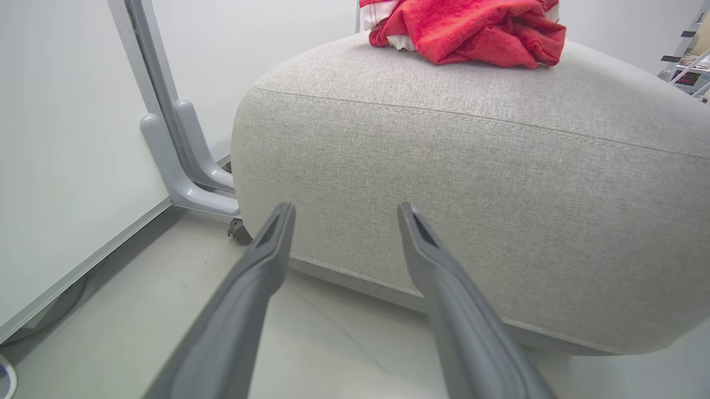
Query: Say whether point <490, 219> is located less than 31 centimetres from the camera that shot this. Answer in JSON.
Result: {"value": true}
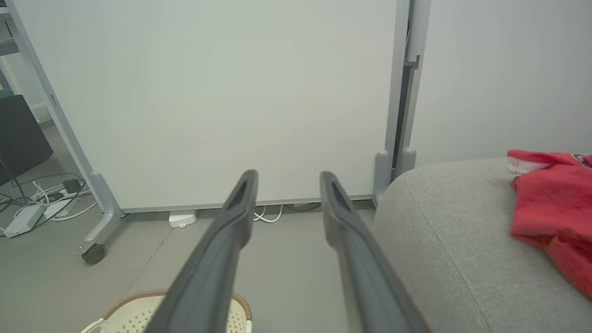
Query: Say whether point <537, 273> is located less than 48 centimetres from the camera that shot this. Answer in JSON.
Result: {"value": true}
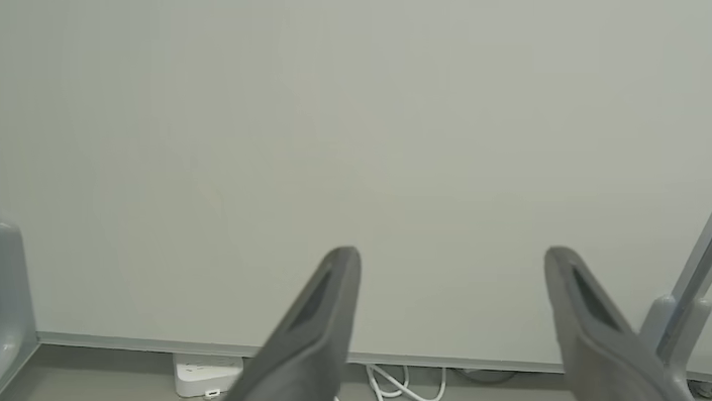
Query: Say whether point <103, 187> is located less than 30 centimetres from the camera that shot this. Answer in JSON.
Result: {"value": false}
